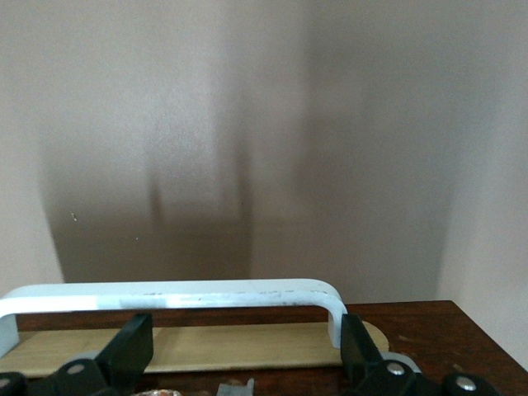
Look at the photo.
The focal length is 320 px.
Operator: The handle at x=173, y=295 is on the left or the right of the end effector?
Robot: From what I can see, left.
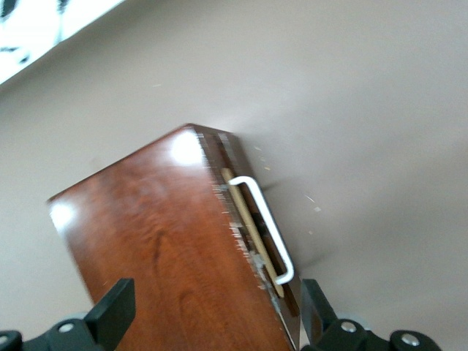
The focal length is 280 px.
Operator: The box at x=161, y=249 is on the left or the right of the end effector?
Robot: From what I can see, left.
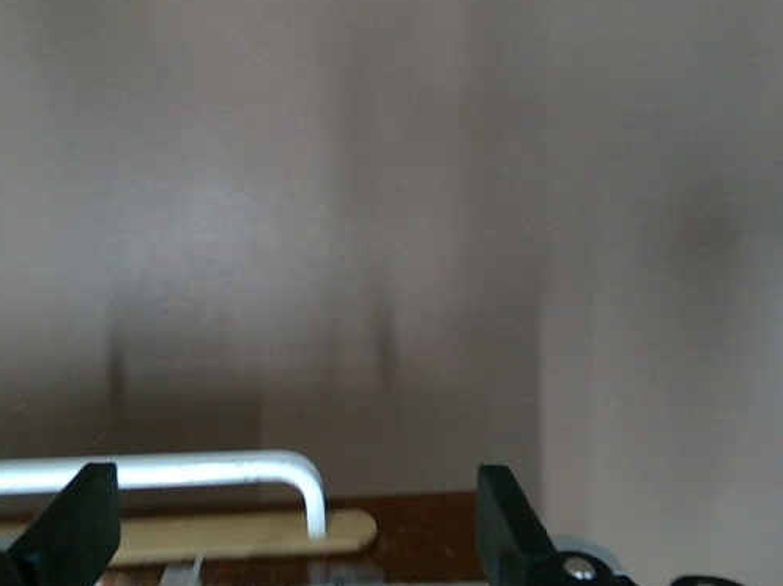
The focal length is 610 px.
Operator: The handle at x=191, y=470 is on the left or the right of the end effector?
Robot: From what I can see, left.
